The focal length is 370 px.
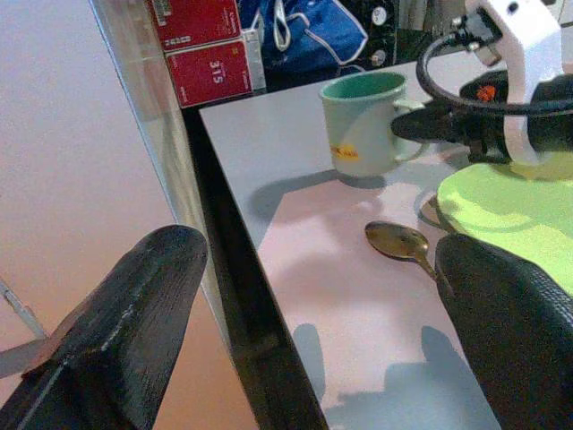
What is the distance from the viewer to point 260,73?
74.2cm

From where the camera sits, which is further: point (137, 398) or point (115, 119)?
point (115, 119)

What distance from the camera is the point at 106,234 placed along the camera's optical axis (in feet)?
0.605

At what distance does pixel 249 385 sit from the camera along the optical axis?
0.301 metres

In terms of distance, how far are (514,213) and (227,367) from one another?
0.259m

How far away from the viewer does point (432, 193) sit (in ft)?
1.148

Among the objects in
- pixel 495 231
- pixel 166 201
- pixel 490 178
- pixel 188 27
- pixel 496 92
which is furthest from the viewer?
pixel 188 27

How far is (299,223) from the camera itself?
344mm

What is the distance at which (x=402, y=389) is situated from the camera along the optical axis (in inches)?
7.97

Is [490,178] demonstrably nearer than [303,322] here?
No

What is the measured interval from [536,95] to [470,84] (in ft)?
0.145

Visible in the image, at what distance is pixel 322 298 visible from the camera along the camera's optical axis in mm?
265

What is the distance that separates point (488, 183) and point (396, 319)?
0.581 feet

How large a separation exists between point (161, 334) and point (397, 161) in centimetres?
30.3

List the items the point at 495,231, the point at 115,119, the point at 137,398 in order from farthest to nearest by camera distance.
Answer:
the point at 495,231
the point at 115,119
the point at 137,398

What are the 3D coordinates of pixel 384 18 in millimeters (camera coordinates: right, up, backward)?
(252, 538, -986)

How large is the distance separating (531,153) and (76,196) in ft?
0.856

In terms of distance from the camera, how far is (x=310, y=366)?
0.735 ft

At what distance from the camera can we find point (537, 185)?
1.070 ft

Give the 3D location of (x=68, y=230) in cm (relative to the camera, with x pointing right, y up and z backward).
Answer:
(-10.9, -0.7, -17.7)

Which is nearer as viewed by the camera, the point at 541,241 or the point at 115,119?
the point at 115,119

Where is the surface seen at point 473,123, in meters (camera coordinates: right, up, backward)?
(0.124, 0.064, -0.249)

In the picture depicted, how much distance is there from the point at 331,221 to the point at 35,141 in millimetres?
238
